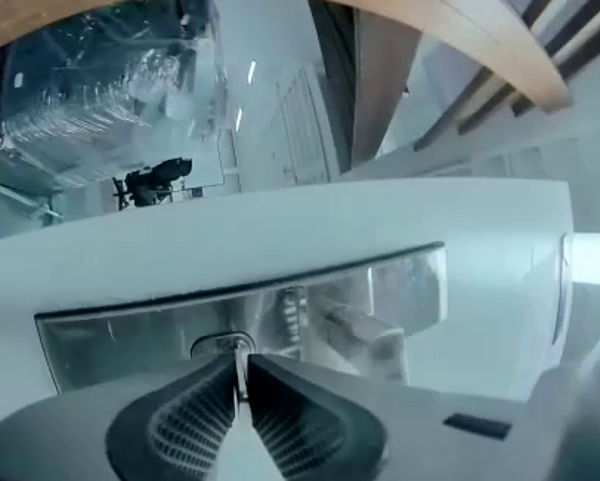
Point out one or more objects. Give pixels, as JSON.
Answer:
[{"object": "keyhole", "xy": [225, 347]}]

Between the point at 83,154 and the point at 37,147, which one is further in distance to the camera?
the point at 83,154

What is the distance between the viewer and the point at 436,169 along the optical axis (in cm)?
139.7

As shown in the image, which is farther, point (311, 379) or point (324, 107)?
point (324, 107)

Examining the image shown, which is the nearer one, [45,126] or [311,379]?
[311,379]

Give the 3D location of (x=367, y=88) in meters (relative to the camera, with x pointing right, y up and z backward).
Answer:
(0.287, 0.581, -0.792)

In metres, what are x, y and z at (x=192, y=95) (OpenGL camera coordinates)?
(-0.317, 0.475, -0.585)

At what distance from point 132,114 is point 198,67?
0.269 metres

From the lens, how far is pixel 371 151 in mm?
1693

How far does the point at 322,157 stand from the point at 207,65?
7.160ft

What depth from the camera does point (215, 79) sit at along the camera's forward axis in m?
0.566

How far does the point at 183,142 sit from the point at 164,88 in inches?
12.25

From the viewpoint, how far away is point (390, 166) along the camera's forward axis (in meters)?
1.725

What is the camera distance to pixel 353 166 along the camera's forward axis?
6.858 feet

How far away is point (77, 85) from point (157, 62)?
0.259 metres

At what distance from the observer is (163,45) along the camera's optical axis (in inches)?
16.73

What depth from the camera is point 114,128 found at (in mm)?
541

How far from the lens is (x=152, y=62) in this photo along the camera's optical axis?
44.0 cm
